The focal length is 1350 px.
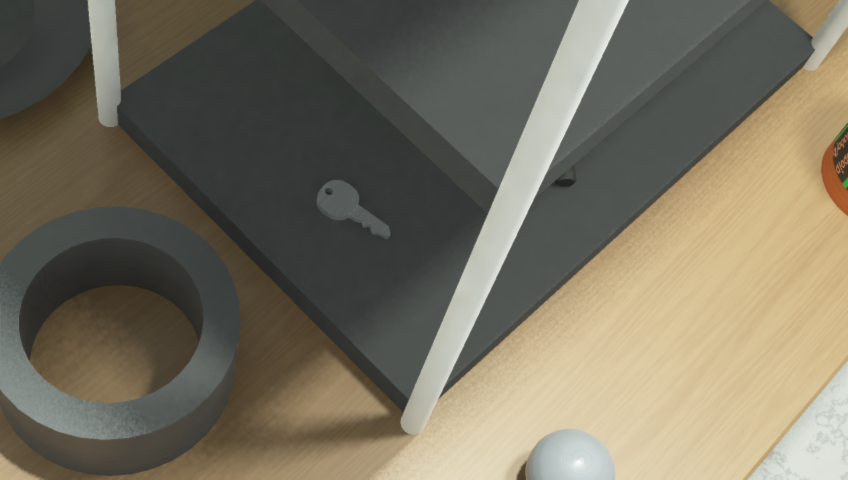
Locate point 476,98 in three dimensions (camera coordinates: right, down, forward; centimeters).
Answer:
(1.8, -4.8, 45.4)

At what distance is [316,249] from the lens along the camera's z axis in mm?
635

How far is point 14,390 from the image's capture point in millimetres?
548

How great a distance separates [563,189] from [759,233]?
0.361ft

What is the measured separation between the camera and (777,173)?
2.358 ft

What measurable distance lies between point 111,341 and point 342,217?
0.12 metres

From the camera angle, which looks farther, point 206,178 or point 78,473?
point 206,178

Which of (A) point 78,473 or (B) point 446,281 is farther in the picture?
(B) point 446,281

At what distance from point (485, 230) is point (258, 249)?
20.5 cm

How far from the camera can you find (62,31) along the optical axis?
0.67m

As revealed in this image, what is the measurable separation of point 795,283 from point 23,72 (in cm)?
40.0

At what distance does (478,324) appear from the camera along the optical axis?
2.068ft

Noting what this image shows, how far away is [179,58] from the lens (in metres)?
0.67

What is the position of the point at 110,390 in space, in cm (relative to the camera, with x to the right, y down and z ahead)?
(-14.0, 6.7, 60.5)

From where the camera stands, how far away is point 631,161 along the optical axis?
687 mm

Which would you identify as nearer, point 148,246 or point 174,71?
point 148,246

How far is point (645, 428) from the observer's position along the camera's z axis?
2.094 feet

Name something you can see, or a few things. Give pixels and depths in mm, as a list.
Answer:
- key [348, 207]: 644 mm
